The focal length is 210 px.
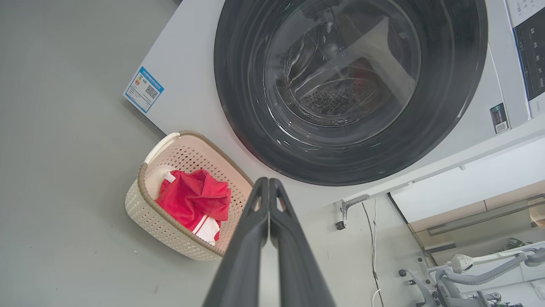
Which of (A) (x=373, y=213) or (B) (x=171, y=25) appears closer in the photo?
(B) (x=171, y=25)

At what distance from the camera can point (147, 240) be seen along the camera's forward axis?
0.412 meters

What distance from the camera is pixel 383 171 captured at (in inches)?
15.95

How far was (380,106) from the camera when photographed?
0.423 metres

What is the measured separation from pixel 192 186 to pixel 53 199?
0.223 m

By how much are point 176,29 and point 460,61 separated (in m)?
0.480

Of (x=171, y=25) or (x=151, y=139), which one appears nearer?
(x=171, y=25)

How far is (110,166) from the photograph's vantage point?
425mm

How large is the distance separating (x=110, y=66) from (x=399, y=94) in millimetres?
690

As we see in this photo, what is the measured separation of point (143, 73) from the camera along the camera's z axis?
1.470 ft

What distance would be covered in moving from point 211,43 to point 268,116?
17.4 cm

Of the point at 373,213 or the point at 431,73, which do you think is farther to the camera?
the point at 373,213

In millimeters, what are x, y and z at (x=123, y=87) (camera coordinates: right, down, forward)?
(-388, -160, 536)

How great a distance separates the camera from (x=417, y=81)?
0.366 m

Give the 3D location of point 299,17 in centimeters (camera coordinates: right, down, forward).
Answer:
(4.7, -23.0, 36.3)

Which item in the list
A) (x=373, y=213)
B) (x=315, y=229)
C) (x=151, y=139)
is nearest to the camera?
(x=151, y=139)

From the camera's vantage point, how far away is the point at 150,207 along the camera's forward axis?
0.317m

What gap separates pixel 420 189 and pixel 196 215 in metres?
3.358

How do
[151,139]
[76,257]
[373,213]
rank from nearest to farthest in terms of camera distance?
1. [76,257]
2. [151,139]
3. [373,213]

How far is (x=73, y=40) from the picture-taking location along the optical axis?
48.4 cm

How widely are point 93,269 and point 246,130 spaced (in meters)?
0.349

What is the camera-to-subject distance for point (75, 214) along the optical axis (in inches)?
13.51

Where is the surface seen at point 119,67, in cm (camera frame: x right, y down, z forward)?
(-41.6, -22.3, 55.7)
